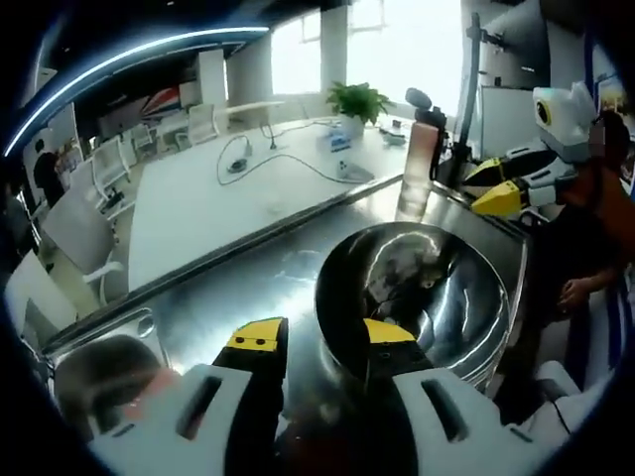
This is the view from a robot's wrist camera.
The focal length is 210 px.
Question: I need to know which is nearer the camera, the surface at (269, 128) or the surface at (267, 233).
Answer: the surface at (267, 233)

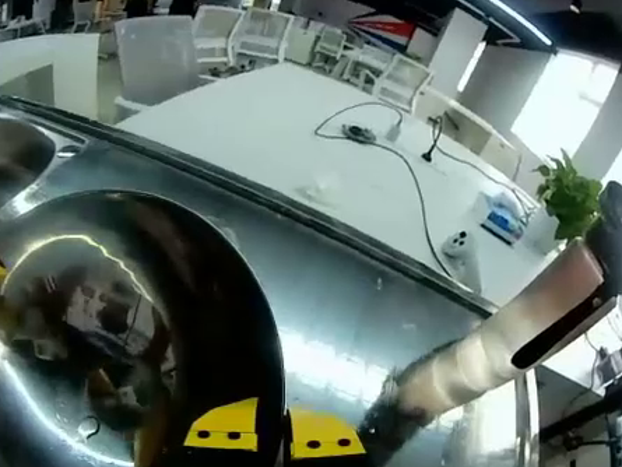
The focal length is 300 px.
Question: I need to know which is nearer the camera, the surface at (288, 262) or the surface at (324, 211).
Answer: the surface at (288, 262)

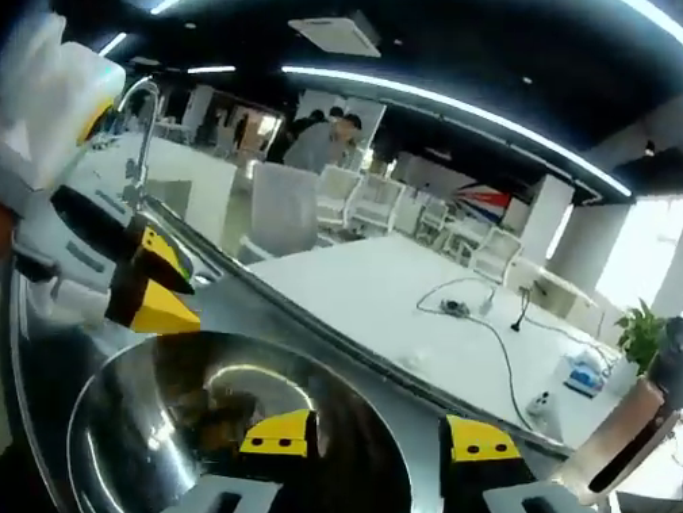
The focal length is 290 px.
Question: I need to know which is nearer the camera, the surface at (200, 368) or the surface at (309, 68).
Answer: the surface at (200, 368)

